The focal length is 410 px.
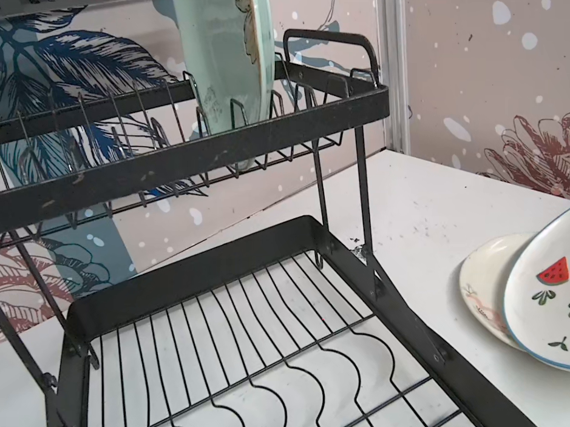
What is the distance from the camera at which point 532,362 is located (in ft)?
1.151

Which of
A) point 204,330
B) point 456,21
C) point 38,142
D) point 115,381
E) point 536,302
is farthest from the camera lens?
point 456,21

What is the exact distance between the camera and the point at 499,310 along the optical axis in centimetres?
38.9

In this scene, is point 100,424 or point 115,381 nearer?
point 100,424

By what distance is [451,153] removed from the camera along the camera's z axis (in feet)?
2.578

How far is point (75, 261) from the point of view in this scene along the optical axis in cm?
60.3

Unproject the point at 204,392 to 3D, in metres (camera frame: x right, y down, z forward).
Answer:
(-0.072, 0.154, 0.383)

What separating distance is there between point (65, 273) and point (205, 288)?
0.755 feet

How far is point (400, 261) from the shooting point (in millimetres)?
515

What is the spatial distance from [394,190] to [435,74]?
0.236 metres

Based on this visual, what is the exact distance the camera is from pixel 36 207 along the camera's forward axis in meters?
0.211

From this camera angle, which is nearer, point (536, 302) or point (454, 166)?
point (536, 302)

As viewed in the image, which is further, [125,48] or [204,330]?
[125,48]

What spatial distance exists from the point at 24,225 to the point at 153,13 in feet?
1.493

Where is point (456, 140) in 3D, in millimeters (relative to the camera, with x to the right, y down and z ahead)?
(334, -132, 766)

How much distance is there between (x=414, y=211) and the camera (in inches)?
24.07

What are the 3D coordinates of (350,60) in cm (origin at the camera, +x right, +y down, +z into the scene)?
(12.9, -27.3, 77.9)

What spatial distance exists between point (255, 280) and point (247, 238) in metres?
0.053

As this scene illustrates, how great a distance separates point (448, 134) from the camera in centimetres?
77.5

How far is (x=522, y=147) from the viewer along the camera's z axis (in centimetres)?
65.5

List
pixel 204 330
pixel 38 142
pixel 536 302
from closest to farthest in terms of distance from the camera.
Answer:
1. pixel 536 302
2. pixel 204 330
3. pixel 38 142

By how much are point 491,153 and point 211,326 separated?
565 millimetres

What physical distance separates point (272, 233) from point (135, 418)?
23.3 centimetres
